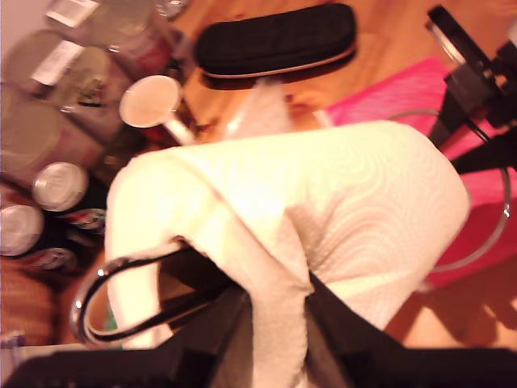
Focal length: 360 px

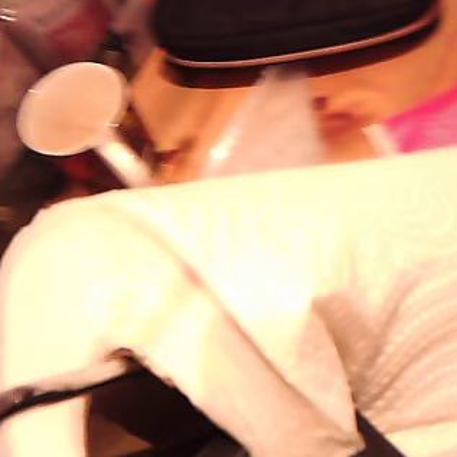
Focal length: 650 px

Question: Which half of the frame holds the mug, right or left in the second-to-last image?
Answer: left

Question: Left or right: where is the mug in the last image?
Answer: left

